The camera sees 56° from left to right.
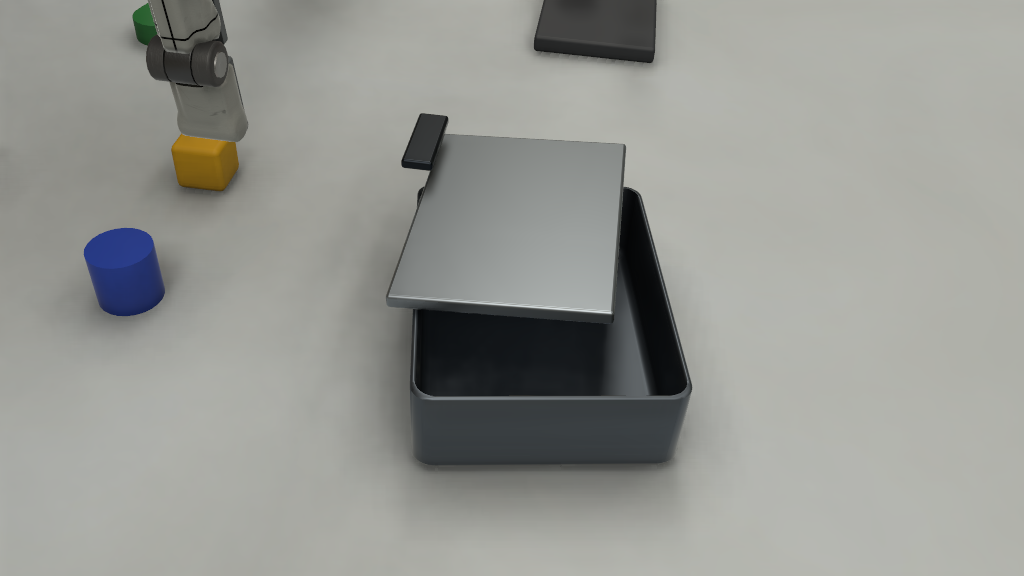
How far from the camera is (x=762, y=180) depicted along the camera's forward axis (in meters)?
0.664

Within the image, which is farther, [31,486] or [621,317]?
[621,317]

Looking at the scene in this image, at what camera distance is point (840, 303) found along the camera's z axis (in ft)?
1.862

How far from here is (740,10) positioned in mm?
879

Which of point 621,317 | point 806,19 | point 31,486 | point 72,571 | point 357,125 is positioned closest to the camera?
point 72,571

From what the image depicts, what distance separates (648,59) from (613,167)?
26.8 centimetres

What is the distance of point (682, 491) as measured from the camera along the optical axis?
0.455 meters

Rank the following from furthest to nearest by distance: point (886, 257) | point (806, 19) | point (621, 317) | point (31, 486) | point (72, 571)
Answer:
point (806, 19) → point (886, 257) → point (621, 317) → point (31, 486) → point (72, 571)

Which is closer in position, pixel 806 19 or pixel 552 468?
pixel 552 468

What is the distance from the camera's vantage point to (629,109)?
0.730m

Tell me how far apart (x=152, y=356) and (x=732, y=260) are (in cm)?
34.4

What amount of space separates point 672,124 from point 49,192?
1.424 feet

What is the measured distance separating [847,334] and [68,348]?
43.0 cm

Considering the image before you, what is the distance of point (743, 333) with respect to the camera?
54.3 cm

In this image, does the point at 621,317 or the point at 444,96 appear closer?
the point at 621,317

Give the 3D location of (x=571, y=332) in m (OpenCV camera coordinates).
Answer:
(0.033, 0.025, 0.532)

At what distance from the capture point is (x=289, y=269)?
0.565 m

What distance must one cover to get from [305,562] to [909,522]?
0.279 m

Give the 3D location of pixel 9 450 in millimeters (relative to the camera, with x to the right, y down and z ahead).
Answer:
(-239, 77, 453)

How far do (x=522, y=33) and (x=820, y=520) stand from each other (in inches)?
20.24

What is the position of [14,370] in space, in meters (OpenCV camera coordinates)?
(-0.257, 0.043, 0.492)

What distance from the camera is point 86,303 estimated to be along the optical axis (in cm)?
53.3

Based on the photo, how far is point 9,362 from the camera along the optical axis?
496 mm
